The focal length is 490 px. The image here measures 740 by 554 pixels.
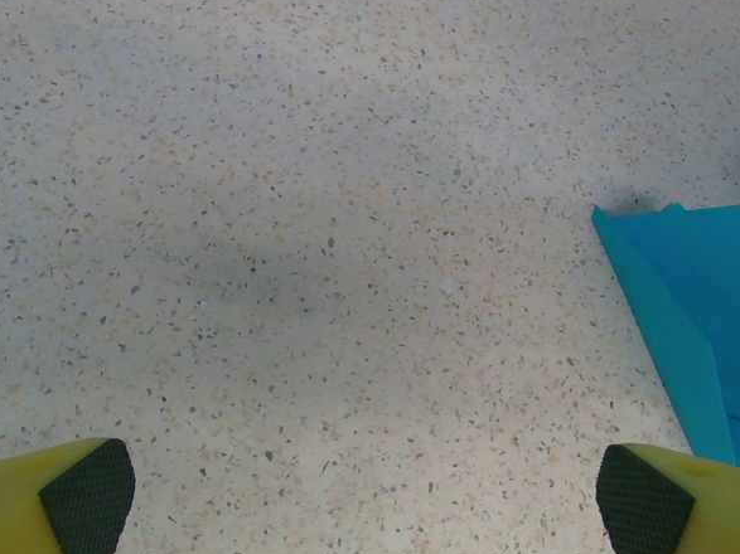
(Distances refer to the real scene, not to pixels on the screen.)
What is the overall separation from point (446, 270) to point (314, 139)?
10.1 cm

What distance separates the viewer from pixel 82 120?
0.805 feet

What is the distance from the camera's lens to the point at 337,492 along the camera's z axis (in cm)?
21.0

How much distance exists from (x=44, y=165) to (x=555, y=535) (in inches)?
11.74

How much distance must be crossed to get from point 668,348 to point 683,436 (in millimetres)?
46

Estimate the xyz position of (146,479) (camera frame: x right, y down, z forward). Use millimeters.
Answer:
(-92, 84, 198)

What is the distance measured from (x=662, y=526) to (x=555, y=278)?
20.5 cm

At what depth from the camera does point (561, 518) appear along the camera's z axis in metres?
0.23

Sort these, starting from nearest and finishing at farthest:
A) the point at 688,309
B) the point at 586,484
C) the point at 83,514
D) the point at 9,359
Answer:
the point at 83,514, the point at 9,359, the point at 586,484, the point at 688,309

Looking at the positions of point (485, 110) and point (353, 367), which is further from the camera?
point (485, 110)

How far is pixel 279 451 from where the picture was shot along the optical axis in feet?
0.69

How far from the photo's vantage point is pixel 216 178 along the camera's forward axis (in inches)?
9.80

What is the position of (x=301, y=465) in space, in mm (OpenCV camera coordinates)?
(-30, 82, 211)

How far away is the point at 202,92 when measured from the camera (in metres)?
0.26

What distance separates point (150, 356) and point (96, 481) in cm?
14.4

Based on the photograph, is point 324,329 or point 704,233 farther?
point 704,233

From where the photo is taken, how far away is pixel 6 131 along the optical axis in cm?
23.6

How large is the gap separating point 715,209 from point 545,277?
9.9cm

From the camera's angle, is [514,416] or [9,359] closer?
[9,359]

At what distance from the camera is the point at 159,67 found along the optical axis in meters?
0.27

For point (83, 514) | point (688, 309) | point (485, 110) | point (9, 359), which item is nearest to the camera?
point (83, 514)

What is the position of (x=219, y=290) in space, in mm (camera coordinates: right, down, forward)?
(-71, 6, 230)

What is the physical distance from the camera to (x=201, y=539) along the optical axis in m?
0.19
